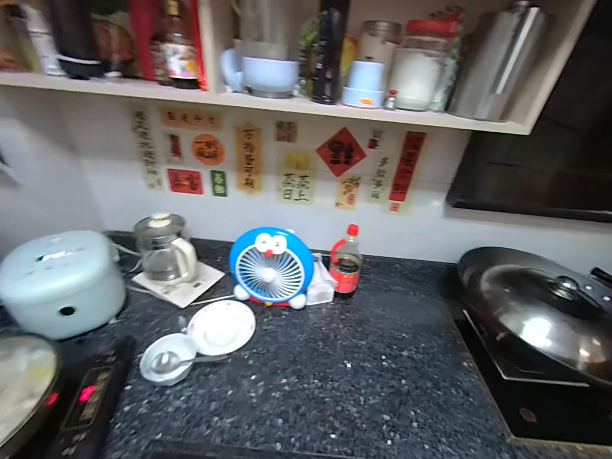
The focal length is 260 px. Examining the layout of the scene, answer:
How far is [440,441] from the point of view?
55.8 centimetres

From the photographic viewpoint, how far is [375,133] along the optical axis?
29.20 inches

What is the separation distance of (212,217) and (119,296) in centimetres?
34.0

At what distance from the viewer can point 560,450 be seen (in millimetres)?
558

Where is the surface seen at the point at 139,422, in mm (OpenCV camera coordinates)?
(-339, 393, 539)

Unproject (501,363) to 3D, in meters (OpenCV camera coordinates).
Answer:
(0.522, 0.357, 0.704)

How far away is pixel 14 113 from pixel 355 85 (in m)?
0.839

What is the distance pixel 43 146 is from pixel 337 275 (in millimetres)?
922

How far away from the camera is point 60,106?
714mm

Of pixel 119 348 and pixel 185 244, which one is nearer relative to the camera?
pixel 119 348

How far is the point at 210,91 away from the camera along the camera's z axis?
51.8 centimetres

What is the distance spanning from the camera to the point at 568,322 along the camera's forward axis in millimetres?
631

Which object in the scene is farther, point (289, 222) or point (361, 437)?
point (289, 222)

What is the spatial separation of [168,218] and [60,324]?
0.346 m

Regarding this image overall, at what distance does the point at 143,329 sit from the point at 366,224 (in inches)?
28.83

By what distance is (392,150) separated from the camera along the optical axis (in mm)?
764

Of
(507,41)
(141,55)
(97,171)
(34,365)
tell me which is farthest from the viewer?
(97,171)

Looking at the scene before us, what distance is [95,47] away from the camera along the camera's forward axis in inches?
21.93

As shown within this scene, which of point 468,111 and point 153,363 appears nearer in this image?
point 468,111

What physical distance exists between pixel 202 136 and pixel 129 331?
572 millimetres

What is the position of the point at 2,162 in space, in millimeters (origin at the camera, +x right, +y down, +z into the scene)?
(-764, -168, 665)

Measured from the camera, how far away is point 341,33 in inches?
18.95

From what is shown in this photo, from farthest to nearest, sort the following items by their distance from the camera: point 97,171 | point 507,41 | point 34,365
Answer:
point 97,171 > point 34,365 > point 507,41
